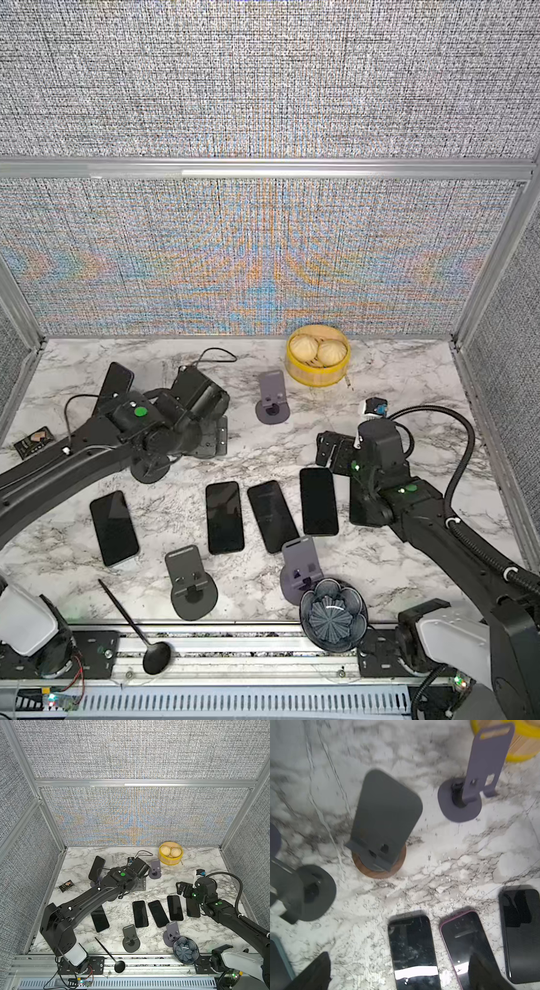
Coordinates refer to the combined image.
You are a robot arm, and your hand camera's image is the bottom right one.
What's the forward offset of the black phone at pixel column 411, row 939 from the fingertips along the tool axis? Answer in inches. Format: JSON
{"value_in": 4.8}

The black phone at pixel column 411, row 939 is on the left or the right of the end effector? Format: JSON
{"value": "right"}

